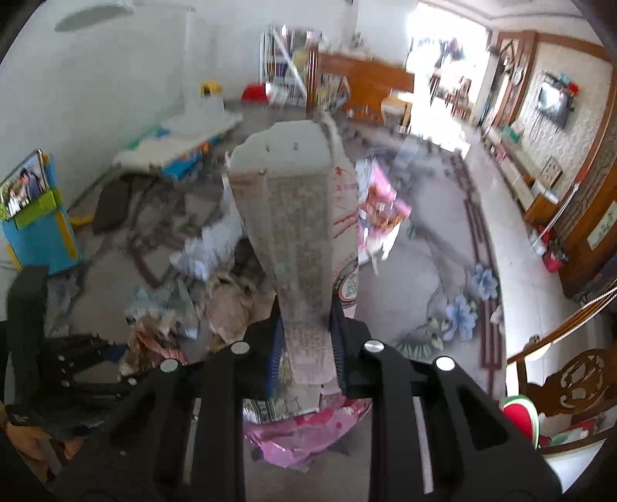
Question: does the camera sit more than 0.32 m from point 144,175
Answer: yes

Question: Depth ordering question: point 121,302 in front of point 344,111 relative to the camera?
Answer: yes

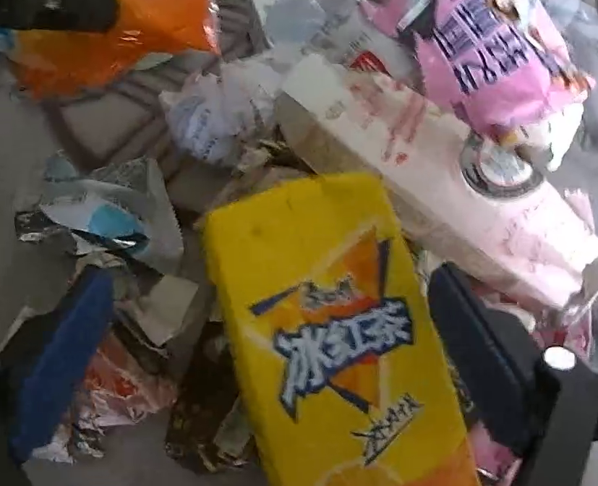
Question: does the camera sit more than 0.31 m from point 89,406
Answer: no

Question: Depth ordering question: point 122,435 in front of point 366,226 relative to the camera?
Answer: no

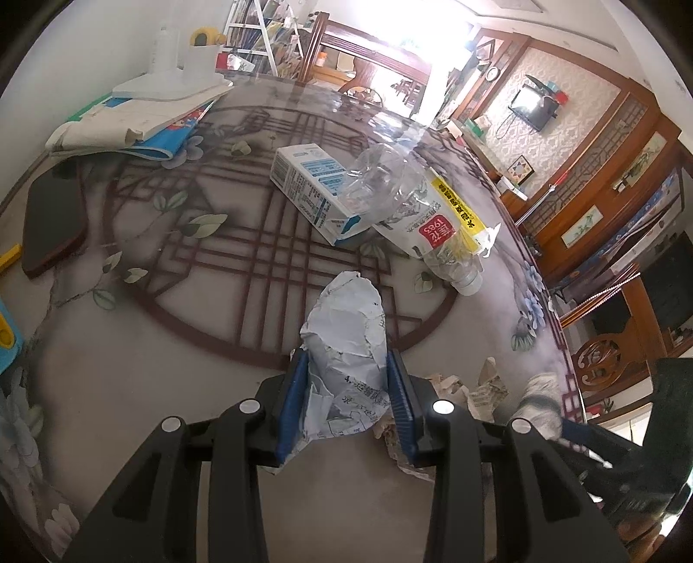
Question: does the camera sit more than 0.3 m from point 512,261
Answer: yes

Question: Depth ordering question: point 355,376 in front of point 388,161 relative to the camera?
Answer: yes

